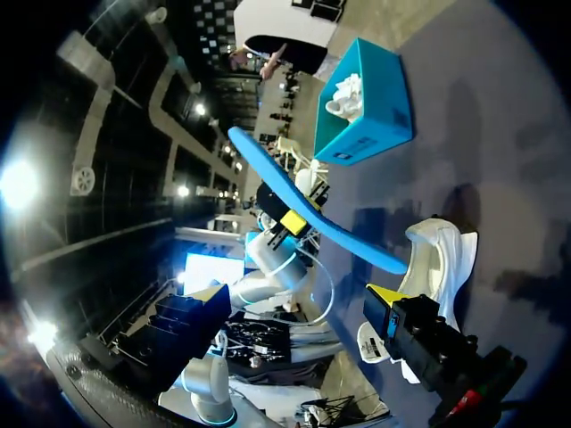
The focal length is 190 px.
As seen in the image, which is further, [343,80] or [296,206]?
[343,80]

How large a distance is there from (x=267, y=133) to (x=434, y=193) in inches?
293.01

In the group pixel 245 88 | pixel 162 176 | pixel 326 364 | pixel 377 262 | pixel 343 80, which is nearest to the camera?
pixel 377 262

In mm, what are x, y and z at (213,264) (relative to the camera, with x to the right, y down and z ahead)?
(-862, 462, 1744)

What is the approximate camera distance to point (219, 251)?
19.420 ft

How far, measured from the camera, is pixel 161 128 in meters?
3.99

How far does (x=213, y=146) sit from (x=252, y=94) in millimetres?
2649

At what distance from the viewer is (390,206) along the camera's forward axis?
0.43 metres

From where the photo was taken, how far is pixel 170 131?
4402 millimetres

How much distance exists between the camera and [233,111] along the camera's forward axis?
6589mm

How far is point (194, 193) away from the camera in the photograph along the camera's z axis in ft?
20.74

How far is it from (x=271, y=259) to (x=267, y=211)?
17.3 cm

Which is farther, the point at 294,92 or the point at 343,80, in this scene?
the point at 294,92

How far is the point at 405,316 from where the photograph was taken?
63 mm

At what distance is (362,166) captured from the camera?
58.2 cm

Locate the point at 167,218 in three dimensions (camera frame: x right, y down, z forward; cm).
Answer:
(-423.9, -0.9, 502.6)

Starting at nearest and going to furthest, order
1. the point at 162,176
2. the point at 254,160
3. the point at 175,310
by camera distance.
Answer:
the point at 175,310, the point at 254,160, the point at 162,176

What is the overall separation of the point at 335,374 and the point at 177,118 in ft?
24.39

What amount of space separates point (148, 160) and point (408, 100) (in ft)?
19.10

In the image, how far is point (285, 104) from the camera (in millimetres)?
6242

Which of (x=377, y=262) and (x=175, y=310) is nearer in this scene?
(x=175, y=310)

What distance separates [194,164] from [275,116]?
3.58 metres

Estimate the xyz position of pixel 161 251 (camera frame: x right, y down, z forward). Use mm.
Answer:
(-4372, 1016, 4771)
